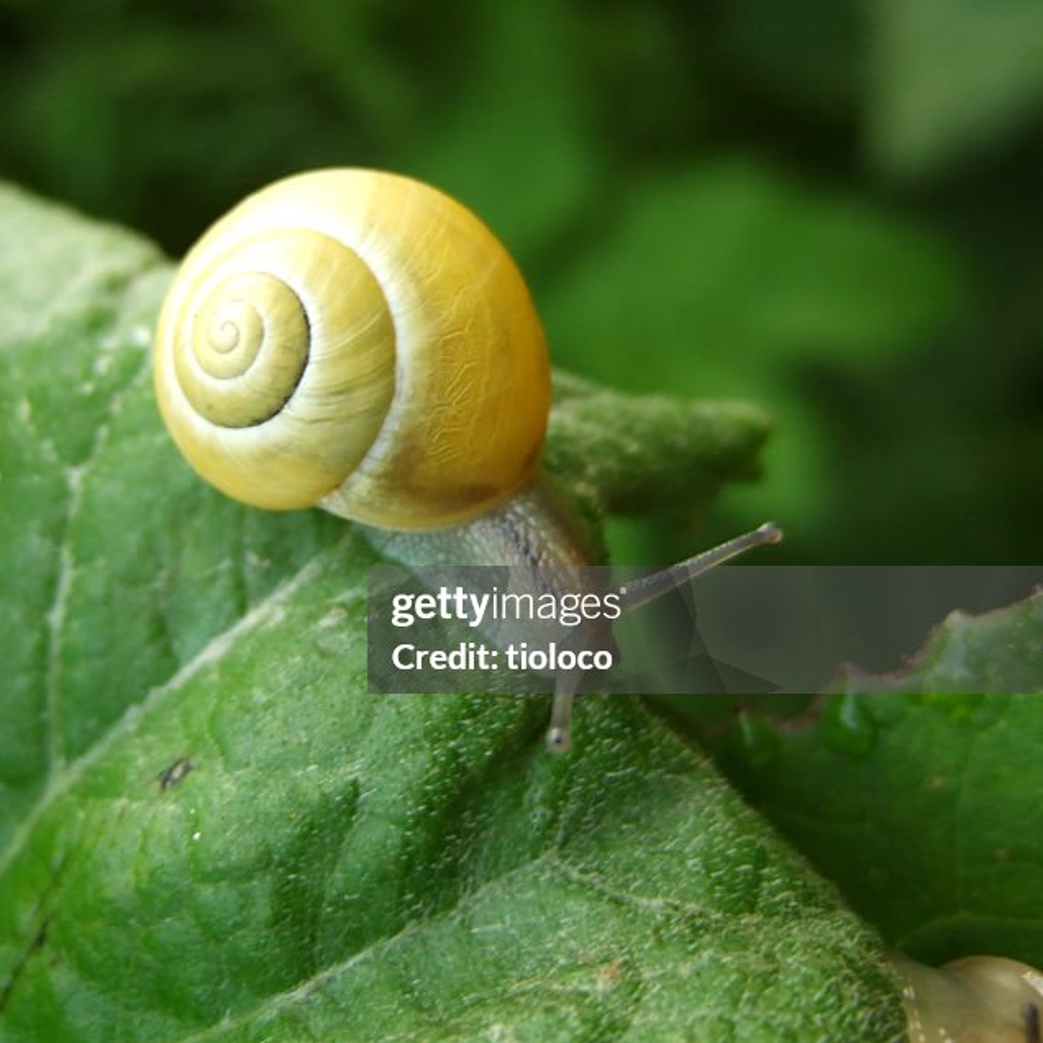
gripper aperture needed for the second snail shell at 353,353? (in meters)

0.019 metres

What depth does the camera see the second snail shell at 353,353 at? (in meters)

0.115 metres

